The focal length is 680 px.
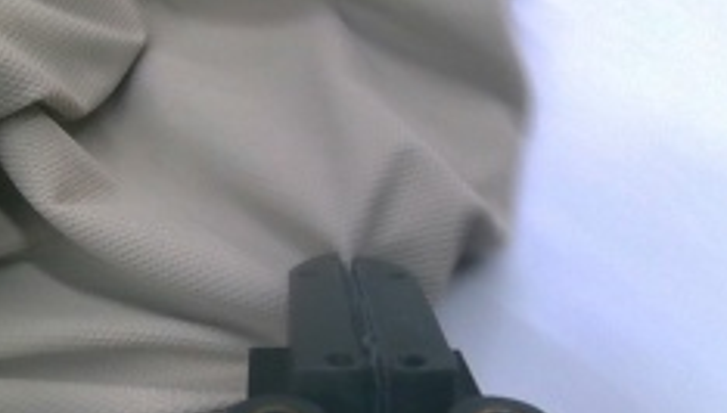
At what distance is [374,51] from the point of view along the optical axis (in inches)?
5.30

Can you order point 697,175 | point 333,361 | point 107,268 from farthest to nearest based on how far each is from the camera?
1. point 697,175
2. point 107,268
3. point 333,361

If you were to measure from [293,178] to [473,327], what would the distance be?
0.162 ft

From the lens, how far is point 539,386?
0.13 metres

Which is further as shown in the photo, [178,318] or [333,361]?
[178,318]

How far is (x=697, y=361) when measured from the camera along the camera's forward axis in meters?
0.13

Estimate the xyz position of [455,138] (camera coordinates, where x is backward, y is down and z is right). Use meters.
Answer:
(-0.129, -0.012, 0.016)

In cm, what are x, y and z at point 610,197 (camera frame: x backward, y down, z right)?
(-15.1, -0.2, 5.2)

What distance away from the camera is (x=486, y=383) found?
0.13m

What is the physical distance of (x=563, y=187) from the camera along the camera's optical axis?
15.1cm

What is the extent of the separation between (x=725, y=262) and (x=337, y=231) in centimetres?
8.8

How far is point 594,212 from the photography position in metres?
0.15

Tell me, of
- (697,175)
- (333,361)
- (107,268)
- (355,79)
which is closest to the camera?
(333,361)

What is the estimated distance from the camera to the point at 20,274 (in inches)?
4.15

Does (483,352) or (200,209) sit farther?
(483,352)

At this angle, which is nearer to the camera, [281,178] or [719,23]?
[281,178]

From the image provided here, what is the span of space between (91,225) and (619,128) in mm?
117

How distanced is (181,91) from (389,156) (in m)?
0.04

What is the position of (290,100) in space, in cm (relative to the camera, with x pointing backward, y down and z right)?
(-12.3, -1.9, -1.3)

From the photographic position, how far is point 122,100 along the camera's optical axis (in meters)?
0.13

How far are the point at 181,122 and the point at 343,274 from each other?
0.05m

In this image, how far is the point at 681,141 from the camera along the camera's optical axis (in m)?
0.16
